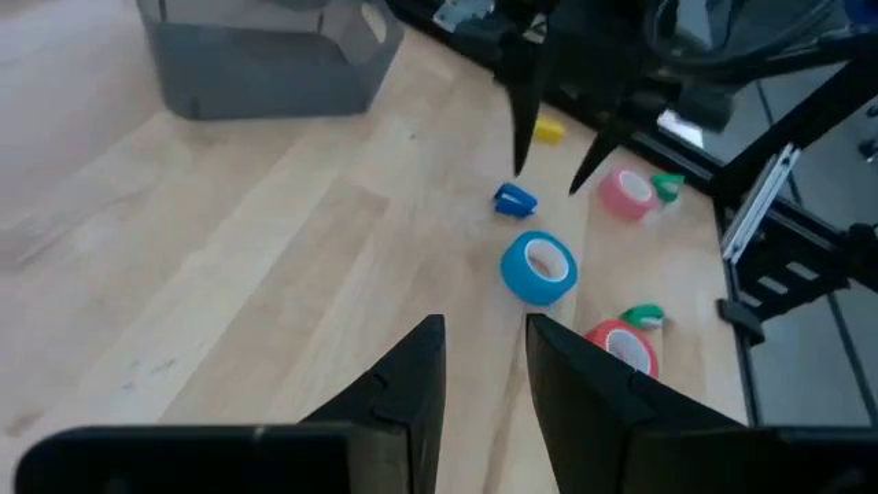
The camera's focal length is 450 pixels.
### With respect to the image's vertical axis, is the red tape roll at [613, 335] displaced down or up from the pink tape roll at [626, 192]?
down

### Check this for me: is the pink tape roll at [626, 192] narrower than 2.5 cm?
no

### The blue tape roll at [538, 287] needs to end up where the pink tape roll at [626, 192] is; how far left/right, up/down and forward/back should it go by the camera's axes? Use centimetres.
right by 12.1 cm, up by 9.3 cm and forward by 12.0 cm

